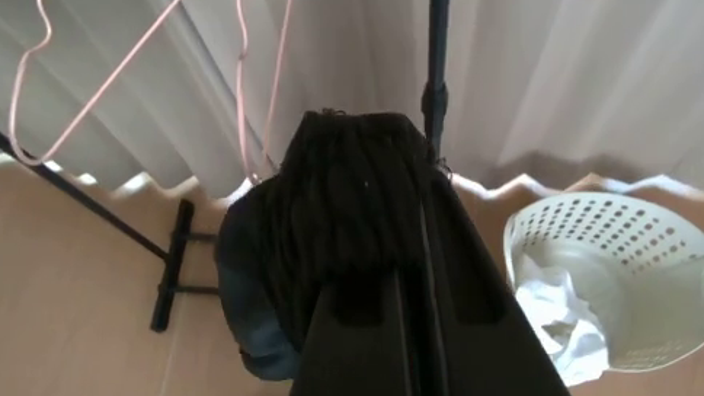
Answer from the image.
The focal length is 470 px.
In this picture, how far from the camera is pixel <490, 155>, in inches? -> Maybe 49.8 in.
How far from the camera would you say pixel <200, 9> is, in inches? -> Somewhere near 32.5 in.
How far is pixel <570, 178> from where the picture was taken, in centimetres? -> Looks like 133.6 cm.
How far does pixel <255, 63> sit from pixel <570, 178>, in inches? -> 36.3 in or so.
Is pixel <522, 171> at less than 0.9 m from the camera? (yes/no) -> no
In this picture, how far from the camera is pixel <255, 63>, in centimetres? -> 97.8 cm from the camera.
